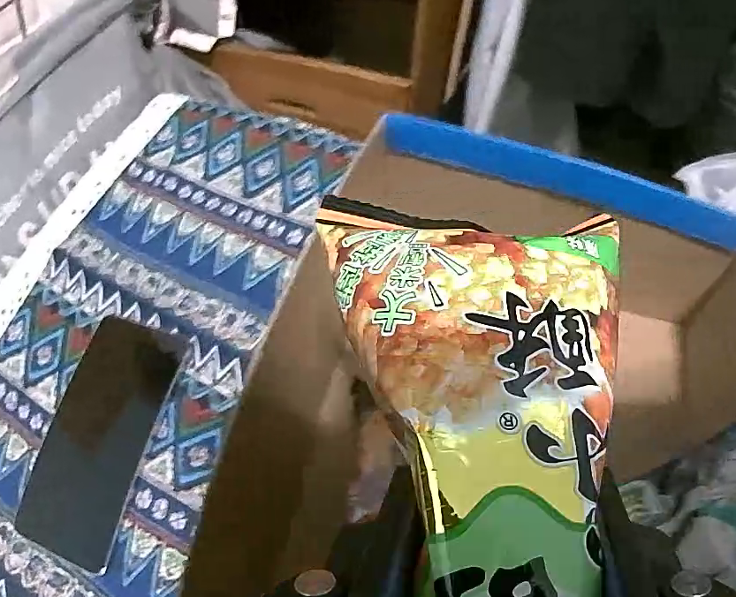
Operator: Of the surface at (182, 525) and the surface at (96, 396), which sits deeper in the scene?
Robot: For the surface at (182, 525) versus the surface at (96, 396), the deeper object is the surface at (96, 396).
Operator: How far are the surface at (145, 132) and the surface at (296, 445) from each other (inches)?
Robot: The estimated distance from the surface at (296, 445) to the surface at (145, 132) is 12.6 in.
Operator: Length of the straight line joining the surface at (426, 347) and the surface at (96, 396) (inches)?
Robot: The real-world distance between the surface at (426, 347) and the surface at (96, 396) is approximately 11.4 in.
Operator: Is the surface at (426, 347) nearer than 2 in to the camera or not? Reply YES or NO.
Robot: NO
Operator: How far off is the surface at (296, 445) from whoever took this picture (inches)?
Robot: The surface at (296, 445) appears at a camera distance of 10.1 in.
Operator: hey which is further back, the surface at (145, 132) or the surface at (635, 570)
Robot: Comparing the surface at (635, 570) and the surface at (145, 132), the more distant object is the surface at (145, 132).
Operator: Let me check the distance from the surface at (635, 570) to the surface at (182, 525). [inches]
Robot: Taking depth into account, the surface at (635, 570) and the surface at (182, 525) are 10.4 in apart.
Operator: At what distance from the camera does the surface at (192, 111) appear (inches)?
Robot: The picture puts the surface at (192, 111) at a depth of 17.2 in.
